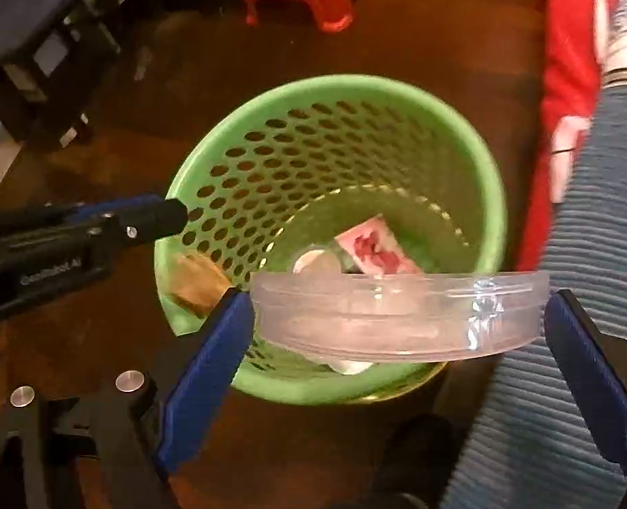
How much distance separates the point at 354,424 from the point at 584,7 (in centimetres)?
61.4

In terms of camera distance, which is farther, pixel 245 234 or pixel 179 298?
pixel 245 234

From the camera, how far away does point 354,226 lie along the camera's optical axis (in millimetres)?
501

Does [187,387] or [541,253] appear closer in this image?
[187,387]

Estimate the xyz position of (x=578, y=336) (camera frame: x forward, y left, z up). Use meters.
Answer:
(0.085, -0.061, -0.022)

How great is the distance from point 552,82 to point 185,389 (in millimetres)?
284

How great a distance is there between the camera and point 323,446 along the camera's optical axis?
61.7cm

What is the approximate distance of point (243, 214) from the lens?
1.367ft

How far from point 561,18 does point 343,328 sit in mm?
309

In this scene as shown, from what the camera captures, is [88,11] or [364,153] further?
[88,11]

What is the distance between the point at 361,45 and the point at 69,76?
1167 millimetres

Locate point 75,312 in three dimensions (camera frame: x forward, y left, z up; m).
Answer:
(0.897, 0.580, -0.161)

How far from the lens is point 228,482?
2.101ft

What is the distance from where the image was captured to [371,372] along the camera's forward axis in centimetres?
24.1

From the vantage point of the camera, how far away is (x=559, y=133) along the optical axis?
8.03 inches

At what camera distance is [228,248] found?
0.405 m

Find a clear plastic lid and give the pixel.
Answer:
(396, 311)

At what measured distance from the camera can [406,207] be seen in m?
0.457
